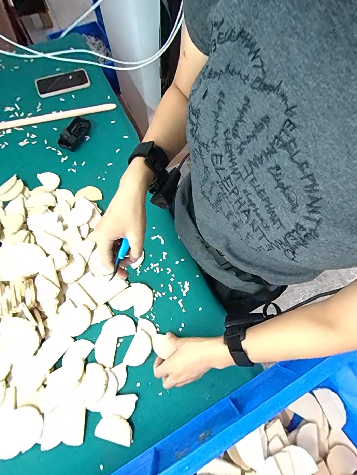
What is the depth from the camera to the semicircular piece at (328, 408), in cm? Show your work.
Opposite edges: (320, 388), (341, 429)
Physical size across the line of sight ≈ 8.9 cm
Size in pixels = √((341 − 320)² + (429 − 388)²) = 46 px
Focal length ≈ 210 px
Distance from the camera = focal length × physical size / size in pixels = 210 × 8.9 / 46 = 40.6 cm
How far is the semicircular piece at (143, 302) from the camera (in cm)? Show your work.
Opposite edges: (135, 283), (138, 318)
Physical size across the line of sight ≈ 7.8 cm
Size in pixels = √((138 − 135)² + (318 − 283)²) = 35 px
Distance from the camera = focal length × physical size / size in pixels = 210 × 7.8 / 35 = 46.8 cm
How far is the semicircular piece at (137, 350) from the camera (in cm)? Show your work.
Opposite edges: (144, 331), (128, 365)
Physical size across the line of sight ≈ 8.0 cm
Size in pixels = √((144 − 128)² + (365 − 331)²) = 38 px
Distance from the camera = focal length × physical size / size in pixels = 210 × 8.0 / 38 = 44.2 cm
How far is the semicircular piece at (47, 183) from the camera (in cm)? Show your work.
Opposite edges: (37, 178), (60, 178)
Physical size across the line of sight ≈ 6.0 cm
Size in pixels = 60 − 37 = 23 px
Distance from the camera = focal length × physical size / size in pixels = 210 × 6.0 / 23 = 54.8 cm
